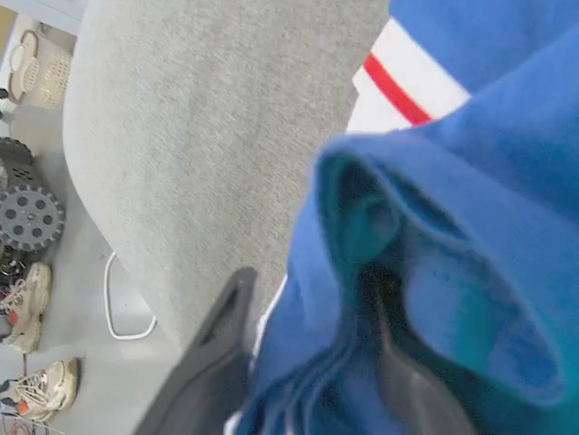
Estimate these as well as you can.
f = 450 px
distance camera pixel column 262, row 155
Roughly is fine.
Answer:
200 millimetres.
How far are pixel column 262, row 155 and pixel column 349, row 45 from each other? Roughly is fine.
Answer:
61 millimetres.
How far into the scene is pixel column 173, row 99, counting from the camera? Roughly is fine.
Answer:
255 millimetres.
